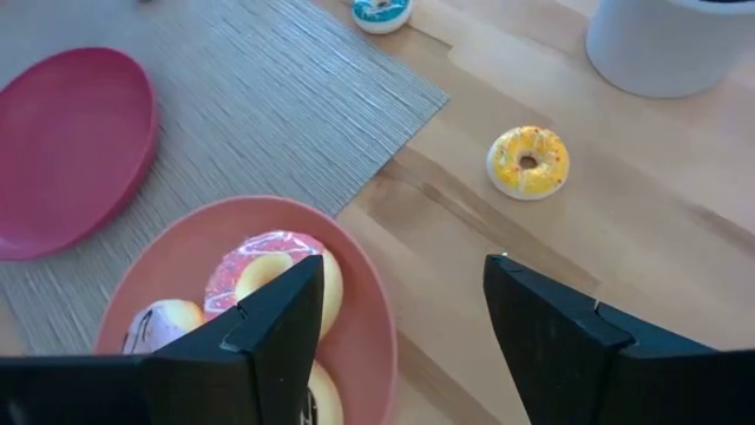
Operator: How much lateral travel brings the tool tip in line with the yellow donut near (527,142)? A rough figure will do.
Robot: For the yellow donut near (527,142): 0.08 meters right.
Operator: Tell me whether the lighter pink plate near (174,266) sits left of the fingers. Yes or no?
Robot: yes
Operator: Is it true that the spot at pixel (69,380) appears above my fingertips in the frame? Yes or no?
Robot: No.
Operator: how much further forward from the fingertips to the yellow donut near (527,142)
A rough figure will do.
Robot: 0.15 meters forward.
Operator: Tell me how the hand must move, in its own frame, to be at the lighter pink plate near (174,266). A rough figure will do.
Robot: Shift 0.15 meters left, 0.07 meters down and 0.14 meters forward.
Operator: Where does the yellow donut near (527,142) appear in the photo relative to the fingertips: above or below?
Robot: In the photo, the yellow donut near (527,142) is above the fingertips.
